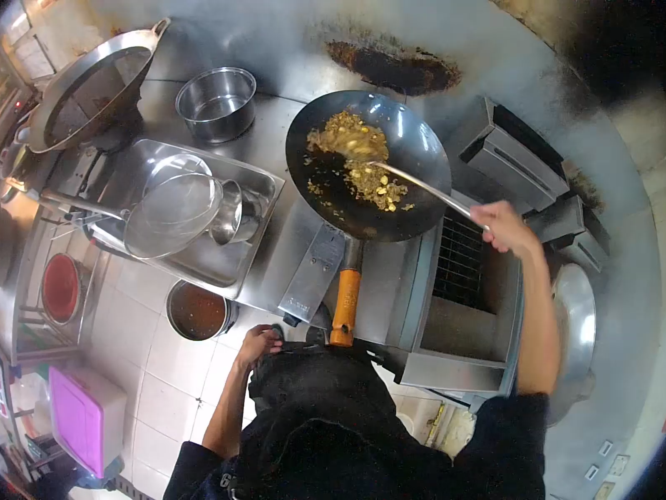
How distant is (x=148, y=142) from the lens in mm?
621

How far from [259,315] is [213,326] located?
495mm

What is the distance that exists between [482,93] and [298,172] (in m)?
0.549

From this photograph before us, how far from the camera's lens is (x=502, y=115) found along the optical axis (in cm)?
50.0

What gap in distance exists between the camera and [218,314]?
3.324 feet

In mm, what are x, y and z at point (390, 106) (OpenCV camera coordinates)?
(156, -374, 587)

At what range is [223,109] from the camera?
72.0cm

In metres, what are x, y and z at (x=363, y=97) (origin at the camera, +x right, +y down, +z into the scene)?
(0.084, -0.392, 0.575)

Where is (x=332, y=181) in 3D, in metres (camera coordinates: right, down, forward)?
(0.000, -0.160, 0.587)

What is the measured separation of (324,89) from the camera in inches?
27.80

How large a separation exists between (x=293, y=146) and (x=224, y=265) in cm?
35.1

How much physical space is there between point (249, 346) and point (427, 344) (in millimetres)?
615

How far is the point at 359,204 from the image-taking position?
1.921ft

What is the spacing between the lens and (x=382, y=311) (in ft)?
2.358

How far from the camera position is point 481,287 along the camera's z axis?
2.956ft

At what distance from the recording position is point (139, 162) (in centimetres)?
59.5
